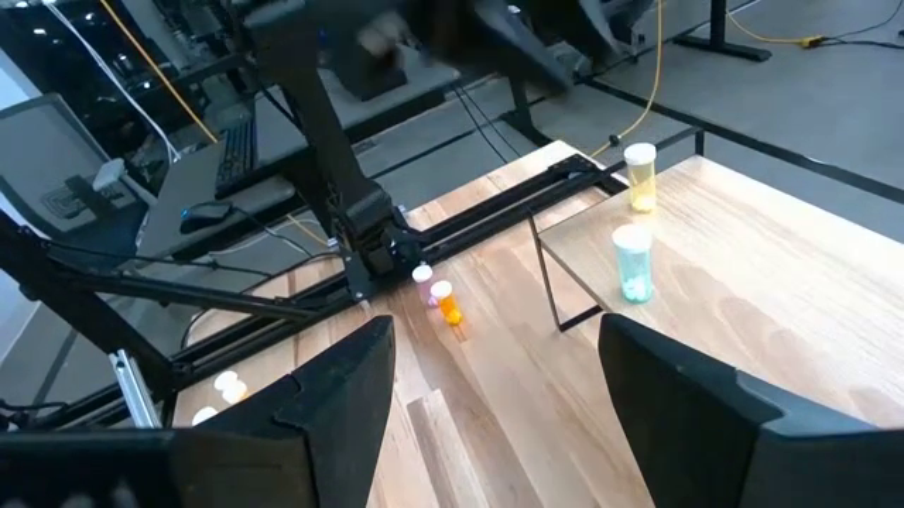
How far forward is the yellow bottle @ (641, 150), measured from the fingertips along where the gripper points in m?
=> 0.323 m
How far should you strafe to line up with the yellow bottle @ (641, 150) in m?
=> Right: 0.151 m
